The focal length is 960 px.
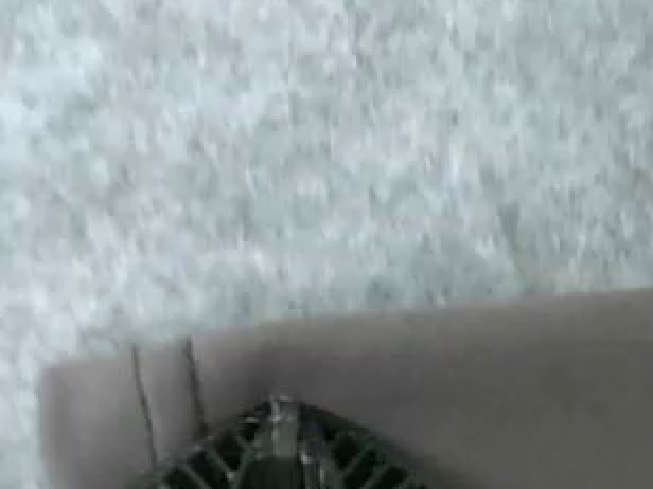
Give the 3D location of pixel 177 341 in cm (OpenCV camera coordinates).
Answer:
(-1.9, 1.3, 12.4)

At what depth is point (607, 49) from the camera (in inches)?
5.01

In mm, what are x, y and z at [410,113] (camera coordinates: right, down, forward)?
(11, -17, 127)

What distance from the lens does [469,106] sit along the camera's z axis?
127 mm

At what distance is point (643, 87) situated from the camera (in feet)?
0.42

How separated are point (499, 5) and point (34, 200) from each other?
0.07 metres

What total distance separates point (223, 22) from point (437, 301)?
0.05m

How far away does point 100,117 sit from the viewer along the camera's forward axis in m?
0.13

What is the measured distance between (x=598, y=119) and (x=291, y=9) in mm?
43

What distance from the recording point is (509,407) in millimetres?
122

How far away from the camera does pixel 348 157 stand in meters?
0.13

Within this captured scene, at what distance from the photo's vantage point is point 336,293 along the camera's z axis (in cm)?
12.5

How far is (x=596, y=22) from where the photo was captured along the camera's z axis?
128 millimetres

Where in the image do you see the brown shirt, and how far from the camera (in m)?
(634, 439), 0.121 m

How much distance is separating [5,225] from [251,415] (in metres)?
0.04
